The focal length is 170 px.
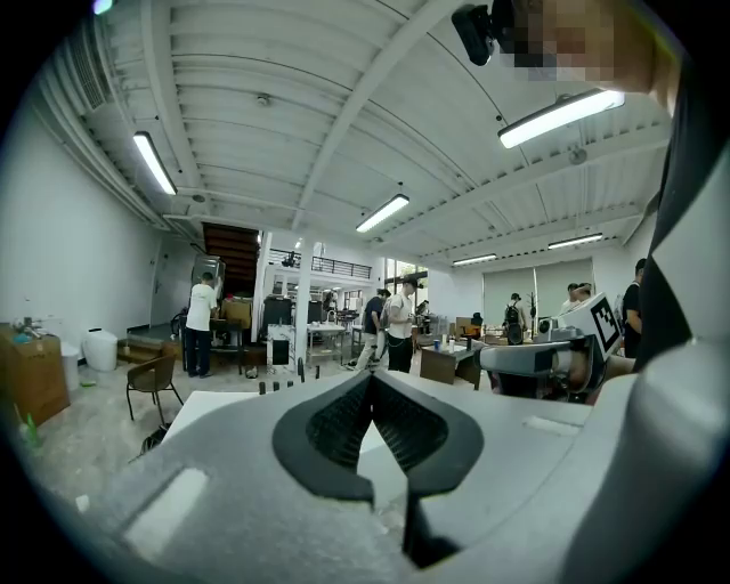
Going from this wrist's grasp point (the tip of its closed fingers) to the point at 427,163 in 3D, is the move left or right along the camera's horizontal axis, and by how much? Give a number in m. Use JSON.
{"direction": "right", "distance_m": 0.705}

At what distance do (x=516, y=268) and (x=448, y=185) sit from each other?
4204 mm

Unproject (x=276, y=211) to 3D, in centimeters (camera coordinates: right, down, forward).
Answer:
(-168.5, -144.3, 289.5)

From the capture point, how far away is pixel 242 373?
2.284 meters

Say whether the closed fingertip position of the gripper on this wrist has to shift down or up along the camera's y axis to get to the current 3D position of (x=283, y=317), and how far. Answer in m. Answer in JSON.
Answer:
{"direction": "down", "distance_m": 0.558}

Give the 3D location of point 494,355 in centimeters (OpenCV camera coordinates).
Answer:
(13.5, 7.1, 15.0)

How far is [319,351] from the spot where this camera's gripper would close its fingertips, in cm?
363.4

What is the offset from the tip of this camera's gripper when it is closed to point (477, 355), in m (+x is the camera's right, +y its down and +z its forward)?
(0.116, 0.022, 0.055)

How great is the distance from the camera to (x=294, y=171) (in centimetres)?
191.7

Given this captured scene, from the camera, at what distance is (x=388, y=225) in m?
3.367

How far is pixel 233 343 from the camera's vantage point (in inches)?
109.01

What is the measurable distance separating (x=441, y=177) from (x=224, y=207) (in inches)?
146.06

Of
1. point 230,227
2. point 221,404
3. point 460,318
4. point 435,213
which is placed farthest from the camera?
point 460,318

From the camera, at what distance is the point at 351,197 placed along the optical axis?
8.275 feet

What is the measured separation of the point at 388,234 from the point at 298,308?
2444 mm

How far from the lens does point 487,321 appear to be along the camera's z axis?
502.4 cm

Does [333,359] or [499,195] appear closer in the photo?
[499,195]

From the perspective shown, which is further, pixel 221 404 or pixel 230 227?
pixel 230 227

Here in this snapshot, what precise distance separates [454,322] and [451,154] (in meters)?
5.556

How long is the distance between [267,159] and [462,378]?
12.861ft

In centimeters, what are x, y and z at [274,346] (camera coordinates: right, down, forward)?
(-151.0, 96.7, 257.4)

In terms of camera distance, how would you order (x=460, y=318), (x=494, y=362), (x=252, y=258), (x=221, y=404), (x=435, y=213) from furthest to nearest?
(x=460, y=318) → (x=252, y=258) → (x=435, y=213) → (x=221, y=404) → (x=494, y=362)

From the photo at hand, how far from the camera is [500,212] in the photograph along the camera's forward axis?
2347 mm

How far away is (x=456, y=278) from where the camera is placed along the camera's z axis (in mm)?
5828

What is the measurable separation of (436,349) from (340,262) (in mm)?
4478

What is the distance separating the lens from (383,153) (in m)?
1.620
